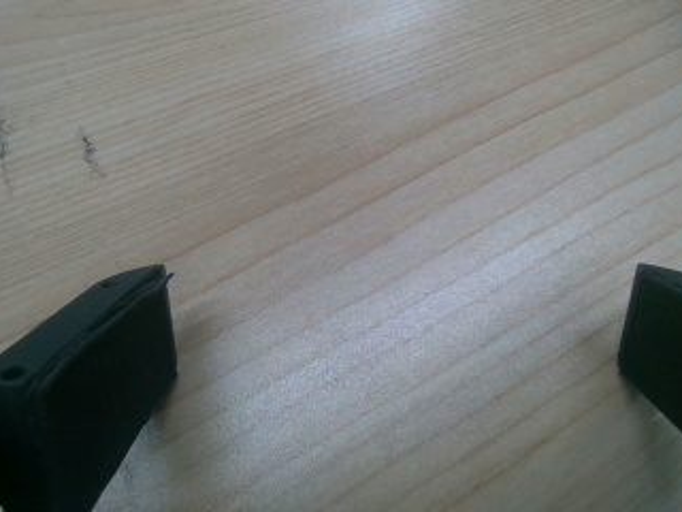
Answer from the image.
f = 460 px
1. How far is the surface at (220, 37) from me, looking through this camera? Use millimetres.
About 142 mm.
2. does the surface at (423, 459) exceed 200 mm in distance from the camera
No.
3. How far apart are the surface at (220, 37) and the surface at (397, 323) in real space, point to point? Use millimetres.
About 104 mm.
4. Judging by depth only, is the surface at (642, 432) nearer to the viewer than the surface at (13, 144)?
Yes.
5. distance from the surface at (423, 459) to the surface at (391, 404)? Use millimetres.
About 12 mm.
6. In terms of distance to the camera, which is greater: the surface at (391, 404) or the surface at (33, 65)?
The surface at (33, 65).
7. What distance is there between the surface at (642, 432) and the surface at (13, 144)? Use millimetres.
About 166 mm.
